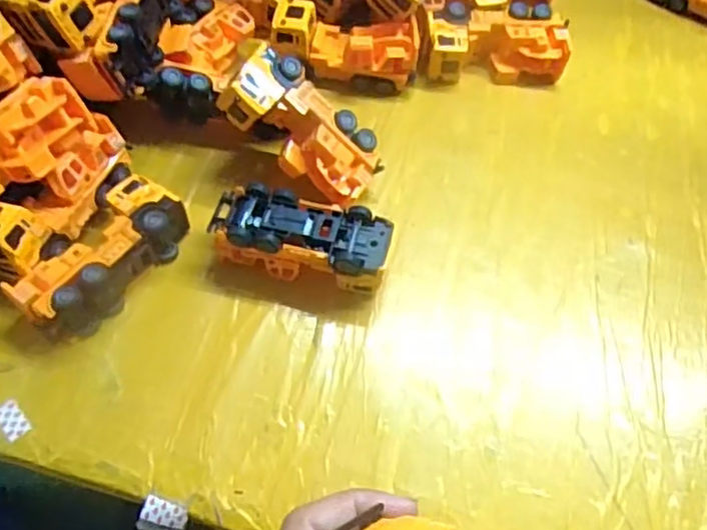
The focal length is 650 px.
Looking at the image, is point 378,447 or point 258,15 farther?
point 258,15

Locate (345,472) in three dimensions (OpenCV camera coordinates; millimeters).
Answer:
(-4, 109, 341)

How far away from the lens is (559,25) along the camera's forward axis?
47.6 centimetres

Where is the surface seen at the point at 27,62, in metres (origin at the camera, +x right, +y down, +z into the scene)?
(-0.183, -0.114, 0.364)

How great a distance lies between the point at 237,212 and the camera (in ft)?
1.230

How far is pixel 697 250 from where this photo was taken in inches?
16.78

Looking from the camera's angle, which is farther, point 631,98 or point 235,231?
point 631,98

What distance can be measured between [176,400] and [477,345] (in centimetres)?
17.4

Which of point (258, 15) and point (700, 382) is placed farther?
point (258, 15)

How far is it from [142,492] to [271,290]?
0.431ft

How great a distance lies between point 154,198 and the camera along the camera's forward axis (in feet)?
1.237

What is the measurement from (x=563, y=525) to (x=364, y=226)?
19.2 centimetres

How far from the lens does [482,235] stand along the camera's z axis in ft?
1.382

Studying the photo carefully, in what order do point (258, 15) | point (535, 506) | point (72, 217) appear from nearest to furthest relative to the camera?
point (535, 506)
point (72, 217)
point (258, 15)

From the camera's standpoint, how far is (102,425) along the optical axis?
1.130 ft

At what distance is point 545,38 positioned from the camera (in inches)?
18.43

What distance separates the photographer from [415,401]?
36.4cm

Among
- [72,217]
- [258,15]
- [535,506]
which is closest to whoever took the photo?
[535,506]

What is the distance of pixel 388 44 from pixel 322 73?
0.169ft

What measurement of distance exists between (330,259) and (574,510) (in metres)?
0.185

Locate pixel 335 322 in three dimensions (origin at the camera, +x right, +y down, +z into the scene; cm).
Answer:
(-1.0, 3.4, 38.3)

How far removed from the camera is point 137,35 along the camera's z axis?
38.0 centimetres

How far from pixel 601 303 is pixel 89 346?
0.305 metres
